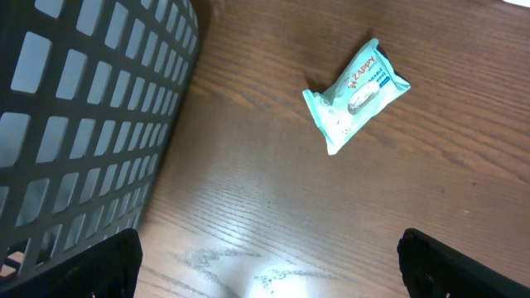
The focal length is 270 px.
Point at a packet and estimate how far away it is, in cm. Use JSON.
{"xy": [370, 85], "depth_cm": 29.7}
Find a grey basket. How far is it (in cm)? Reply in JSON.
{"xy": [98, 55], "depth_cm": 15.6}
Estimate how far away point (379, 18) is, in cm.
33.1
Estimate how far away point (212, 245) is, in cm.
35.7
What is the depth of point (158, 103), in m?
0.272
